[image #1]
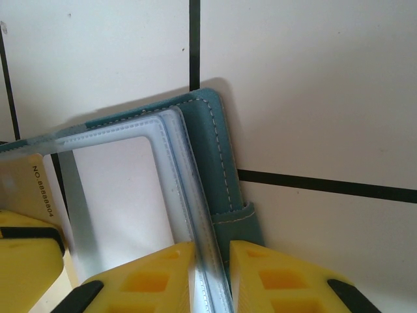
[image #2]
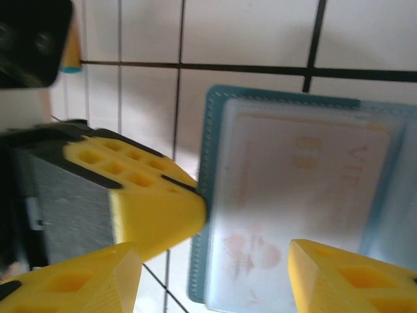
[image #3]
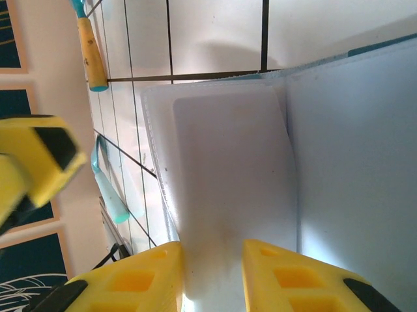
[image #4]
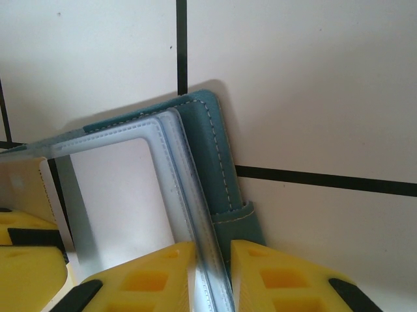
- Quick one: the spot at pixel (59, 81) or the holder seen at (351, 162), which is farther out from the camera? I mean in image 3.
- The spot at pixel (59, 81)
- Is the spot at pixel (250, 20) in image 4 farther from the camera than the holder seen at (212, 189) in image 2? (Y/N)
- N
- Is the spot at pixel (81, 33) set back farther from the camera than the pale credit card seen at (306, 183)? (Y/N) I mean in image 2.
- Y
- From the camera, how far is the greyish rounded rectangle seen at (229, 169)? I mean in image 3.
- Around 9.2 cm
